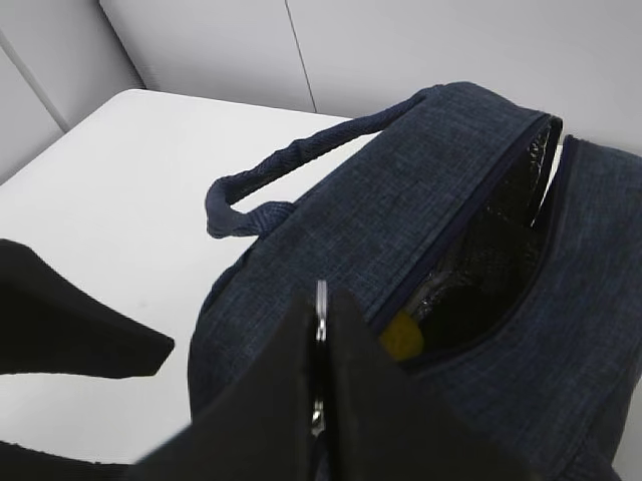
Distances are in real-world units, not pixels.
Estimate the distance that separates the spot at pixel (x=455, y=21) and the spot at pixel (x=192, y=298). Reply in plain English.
The vector from the spot at pixel (x=455, y=21) to the spot at pixel (x=192, y=298) has a length of 36 centimeters.
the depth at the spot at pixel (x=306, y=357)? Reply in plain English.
From the viewpoint of this photo, the spot at pixel (x=306, y=357) is 9 centimeters away.
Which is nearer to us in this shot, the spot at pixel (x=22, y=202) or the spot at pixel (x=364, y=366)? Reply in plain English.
Between the spot at pixel (x=22, y=202) and the spot at pixel (x=364, y=366), the lens is nearest to the spot at pixel (x=364, y=366).
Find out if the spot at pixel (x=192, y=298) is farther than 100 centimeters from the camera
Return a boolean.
False
